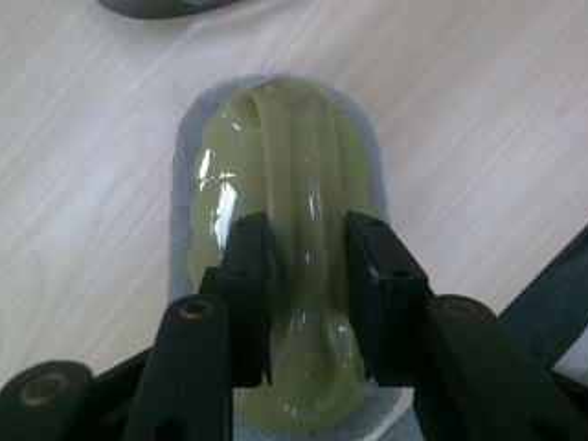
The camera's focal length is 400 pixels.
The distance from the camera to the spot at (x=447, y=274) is 26.6 cm.
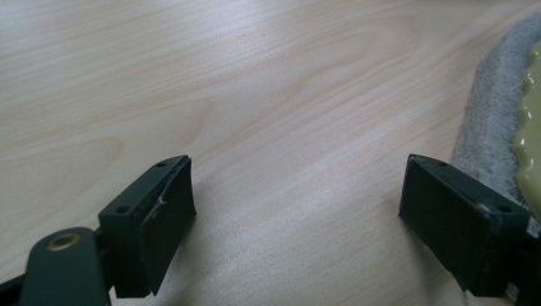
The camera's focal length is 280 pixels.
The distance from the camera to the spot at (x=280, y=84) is 13.3 cm.
